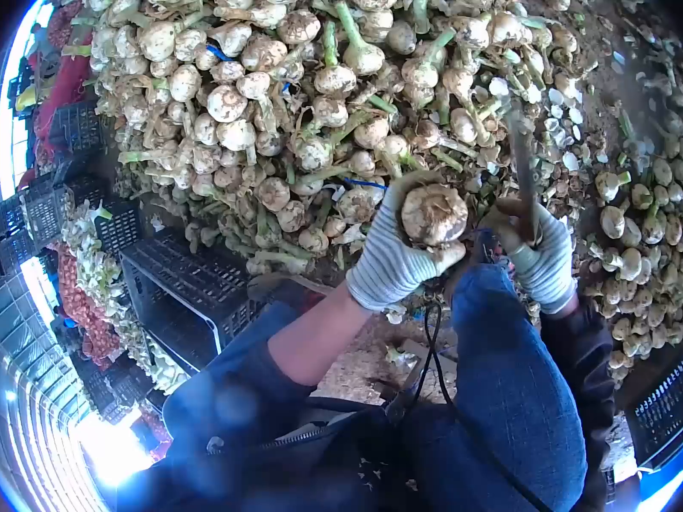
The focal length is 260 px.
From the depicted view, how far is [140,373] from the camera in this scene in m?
1.724

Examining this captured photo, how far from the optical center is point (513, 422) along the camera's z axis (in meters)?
0.143

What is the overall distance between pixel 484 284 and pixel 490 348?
4.97 inches

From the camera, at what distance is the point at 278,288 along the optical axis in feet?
1.849

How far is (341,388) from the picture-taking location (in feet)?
2.589

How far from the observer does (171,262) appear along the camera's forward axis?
2.014 feet

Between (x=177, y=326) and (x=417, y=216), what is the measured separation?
2.746ft

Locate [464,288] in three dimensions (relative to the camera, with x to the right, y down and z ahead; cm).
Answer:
(19.4, 5.1, 38.3)

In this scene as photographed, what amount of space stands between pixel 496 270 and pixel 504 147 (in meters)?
0.215

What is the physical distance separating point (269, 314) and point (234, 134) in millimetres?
376

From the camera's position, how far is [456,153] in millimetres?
406

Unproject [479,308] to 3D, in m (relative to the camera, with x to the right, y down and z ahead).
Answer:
(0.190, 0.071, 0.321)

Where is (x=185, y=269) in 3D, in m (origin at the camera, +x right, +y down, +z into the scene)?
(-0.409, 0.033, 0.602)

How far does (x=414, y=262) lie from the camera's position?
22.2 cm

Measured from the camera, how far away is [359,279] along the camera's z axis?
10.13 inches

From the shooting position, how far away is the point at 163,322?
0.725 m
